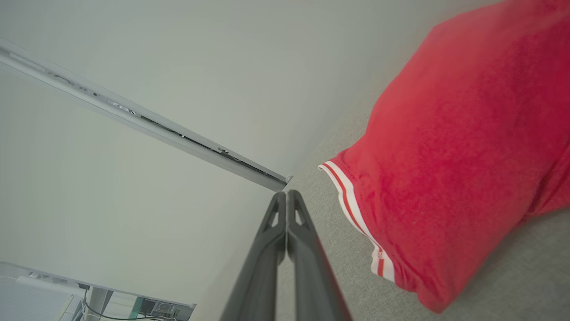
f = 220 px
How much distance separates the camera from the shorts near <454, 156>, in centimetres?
Its depth is about 13.2 centimetres.
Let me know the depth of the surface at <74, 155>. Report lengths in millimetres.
The surface at <74, 155> sits about 589 millimetres away.
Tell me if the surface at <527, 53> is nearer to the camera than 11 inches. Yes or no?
yes
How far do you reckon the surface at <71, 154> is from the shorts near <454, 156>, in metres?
Estimated: 0.827 metres.
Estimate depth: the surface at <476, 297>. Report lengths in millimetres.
The surface at <476, 297> sits about 129 millimetres away.
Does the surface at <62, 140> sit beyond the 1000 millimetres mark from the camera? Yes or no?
no
